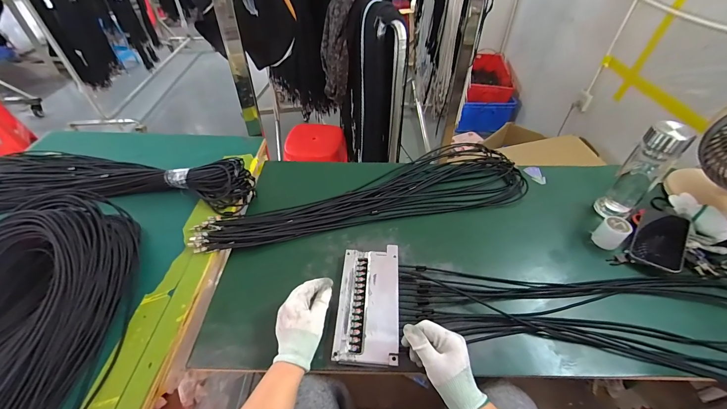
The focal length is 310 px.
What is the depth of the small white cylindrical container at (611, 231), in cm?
64.2
